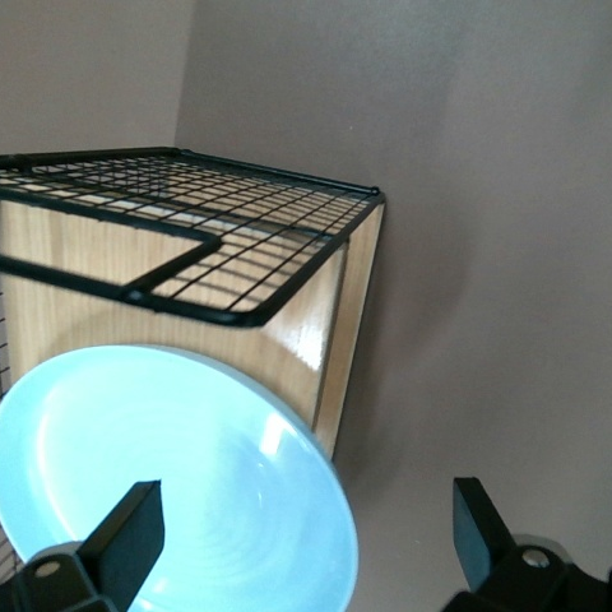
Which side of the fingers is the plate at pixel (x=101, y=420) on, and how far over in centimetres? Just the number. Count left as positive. 10.1
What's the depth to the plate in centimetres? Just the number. 23.0
